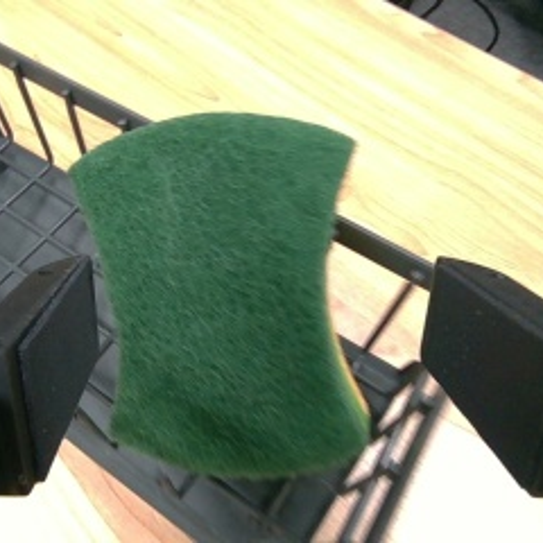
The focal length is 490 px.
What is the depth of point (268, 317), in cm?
12.6
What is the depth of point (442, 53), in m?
0.348
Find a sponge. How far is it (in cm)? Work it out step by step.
Location: (207, 188)
Endpoints: (208, 113), (232, 477)
Size in pixels = sqrt((232 - 208)^2 + (477 - 113)^2) = 365 px
Real size: about 9.9 cm
Depth = focal length * real size / size in pixels = 490 * 9.9 / 365 = 13.3 cm
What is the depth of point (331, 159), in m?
0.119
